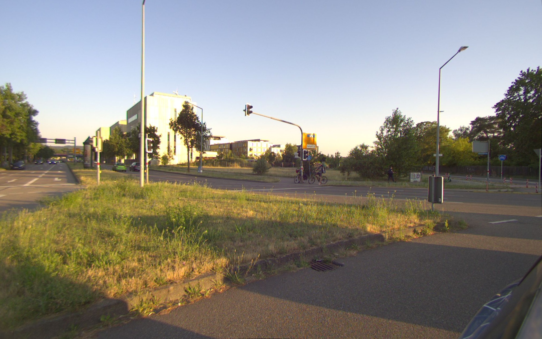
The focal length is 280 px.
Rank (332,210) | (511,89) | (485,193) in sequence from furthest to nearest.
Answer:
1. (511,89)
2. (485,193)
3. (332,210)

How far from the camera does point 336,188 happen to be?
19.4 meters

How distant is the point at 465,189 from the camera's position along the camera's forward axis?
800 inches

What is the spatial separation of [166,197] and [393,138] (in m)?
27.5

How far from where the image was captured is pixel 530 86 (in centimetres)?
4816

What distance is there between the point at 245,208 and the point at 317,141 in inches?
784

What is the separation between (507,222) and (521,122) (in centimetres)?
6254

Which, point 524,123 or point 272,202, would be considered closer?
point 272,202

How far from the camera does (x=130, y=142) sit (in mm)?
77377

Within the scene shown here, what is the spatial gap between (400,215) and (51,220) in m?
8.21

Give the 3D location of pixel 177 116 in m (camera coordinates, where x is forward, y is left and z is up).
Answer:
(42.96, 13.73, 7.32)

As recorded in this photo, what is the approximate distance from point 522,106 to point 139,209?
65013 mm

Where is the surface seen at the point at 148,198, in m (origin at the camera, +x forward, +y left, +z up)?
(9.49, 4.02, -1.05)

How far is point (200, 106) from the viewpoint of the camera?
41.4 meters

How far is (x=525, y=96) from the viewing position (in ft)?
165

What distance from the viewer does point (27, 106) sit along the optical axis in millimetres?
47935

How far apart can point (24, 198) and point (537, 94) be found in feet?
221

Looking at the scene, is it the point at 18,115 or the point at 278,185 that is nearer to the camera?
the point at 278,185

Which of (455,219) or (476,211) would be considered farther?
(476,211)

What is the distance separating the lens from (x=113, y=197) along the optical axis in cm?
1024

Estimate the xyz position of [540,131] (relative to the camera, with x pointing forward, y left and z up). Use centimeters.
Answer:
(5381, -5249, 639)

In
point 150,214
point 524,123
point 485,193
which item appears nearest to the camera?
point 150,214

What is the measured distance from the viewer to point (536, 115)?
54.0 m
